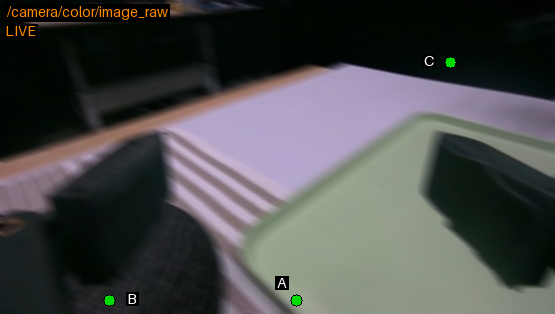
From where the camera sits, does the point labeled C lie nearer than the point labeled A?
No
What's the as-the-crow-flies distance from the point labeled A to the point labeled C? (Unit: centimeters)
Approximately 75.3 cm
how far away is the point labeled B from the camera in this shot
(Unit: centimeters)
Approximately 17.7 cm
